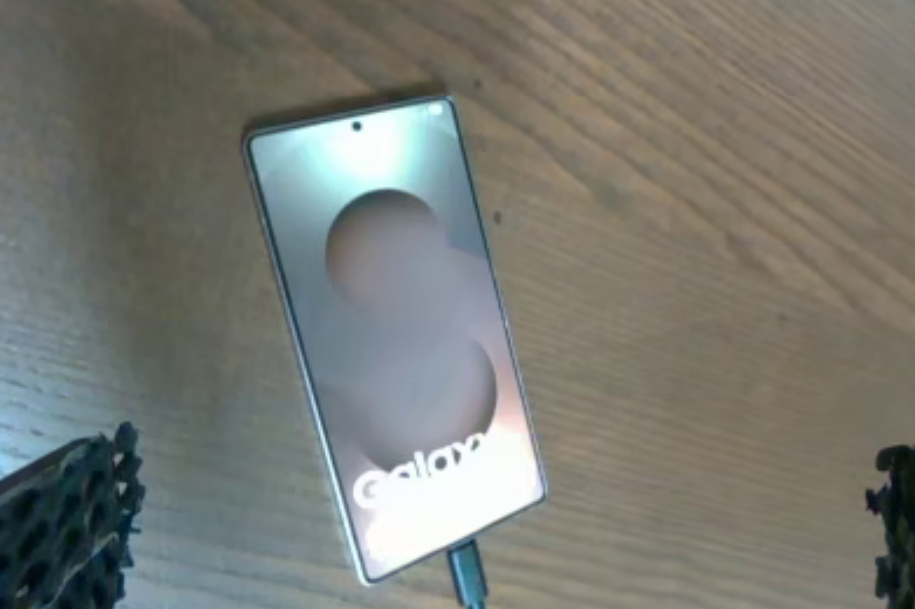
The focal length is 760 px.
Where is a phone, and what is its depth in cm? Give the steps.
Pixel: (361, 179)
Edge pixels: (346, 113), (453, 545)
Size in the image = √((453 - 346)² + (545 - 113)²) = 445 px
True size ≈ 16.1 cm
Depth = focal length × true size / size in the image = 760 × 16.1 / 445 = 27.5 cm
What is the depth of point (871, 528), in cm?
41.3
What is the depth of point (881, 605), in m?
0.414
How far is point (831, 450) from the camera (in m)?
0.399
